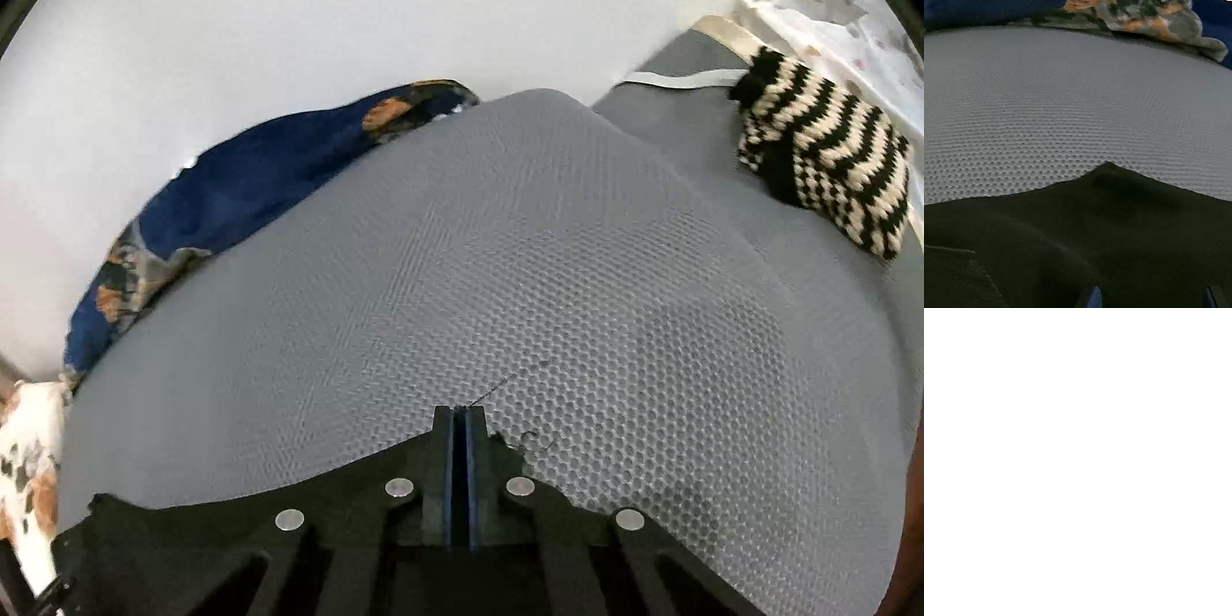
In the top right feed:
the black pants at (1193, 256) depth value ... 6.0 inches.
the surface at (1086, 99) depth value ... 11.2 inches.
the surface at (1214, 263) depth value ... 5.9 inches.
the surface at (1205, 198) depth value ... 7.8 inches.
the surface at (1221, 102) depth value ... 13.2 inches.
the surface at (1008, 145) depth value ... 9.0 inches.
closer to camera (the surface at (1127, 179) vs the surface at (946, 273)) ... The surface at (946, 273).
